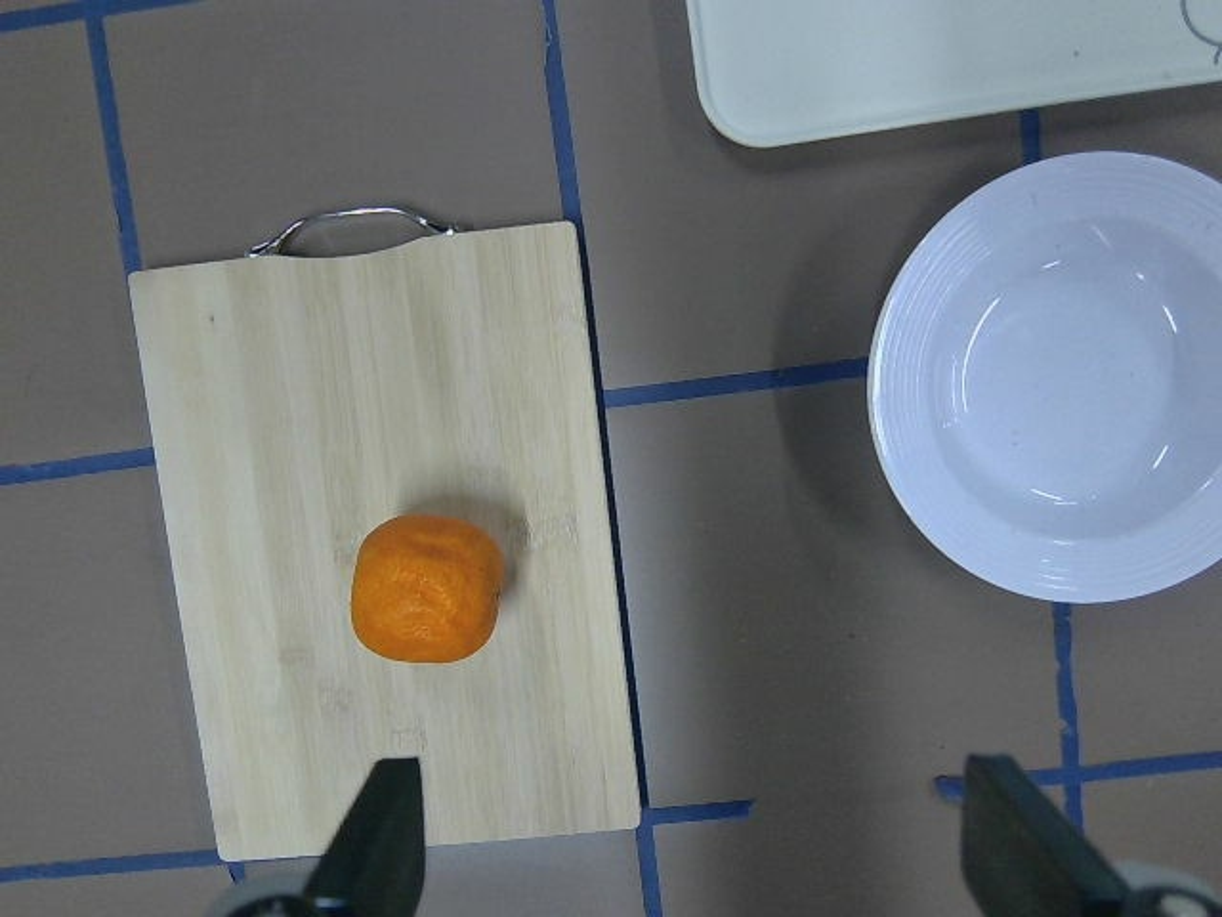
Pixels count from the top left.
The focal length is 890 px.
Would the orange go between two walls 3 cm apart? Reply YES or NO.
NO
